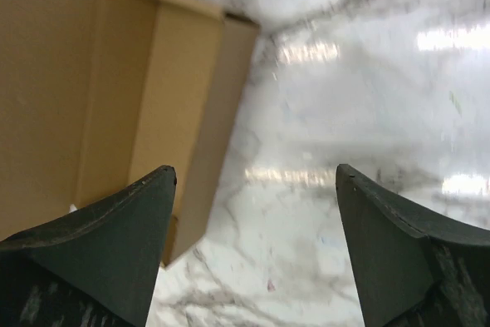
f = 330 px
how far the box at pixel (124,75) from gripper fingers Close to 14.3 centimetres.
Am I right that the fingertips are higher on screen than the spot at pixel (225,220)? Yes.
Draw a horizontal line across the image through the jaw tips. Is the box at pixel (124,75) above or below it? The box at pixel (124,75) appears above the jaw tips in the image.
